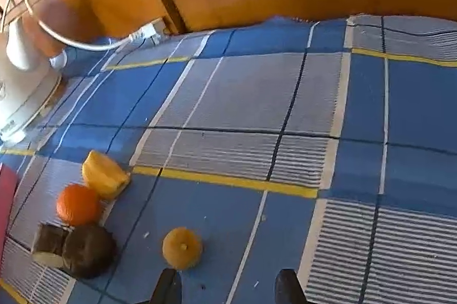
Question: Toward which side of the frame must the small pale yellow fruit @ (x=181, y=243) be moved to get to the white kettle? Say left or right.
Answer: left

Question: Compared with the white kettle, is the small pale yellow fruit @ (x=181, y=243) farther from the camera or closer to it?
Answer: closer

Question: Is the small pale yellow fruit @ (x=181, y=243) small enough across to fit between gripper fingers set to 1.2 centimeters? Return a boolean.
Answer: False

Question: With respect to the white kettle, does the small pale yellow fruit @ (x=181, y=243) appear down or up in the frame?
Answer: down

